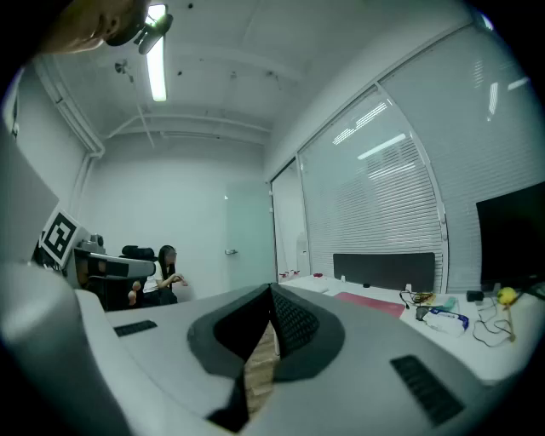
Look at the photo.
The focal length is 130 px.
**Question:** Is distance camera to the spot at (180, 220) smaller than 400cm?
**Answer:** yes

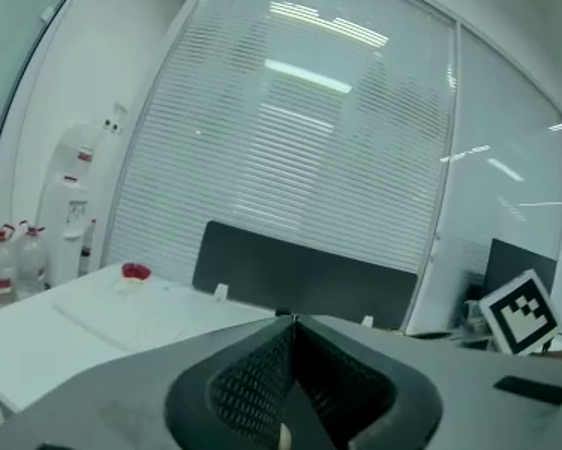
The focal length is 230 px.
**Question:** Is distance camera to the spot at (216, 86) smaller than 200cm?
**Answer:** yes

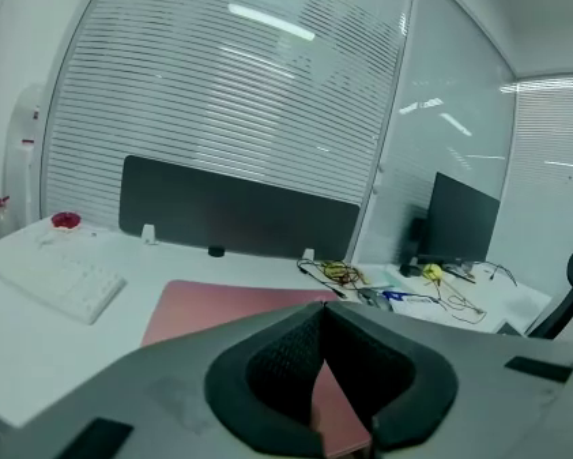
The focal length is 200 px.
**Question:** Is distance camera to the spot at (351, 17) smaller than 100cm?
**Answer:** yes

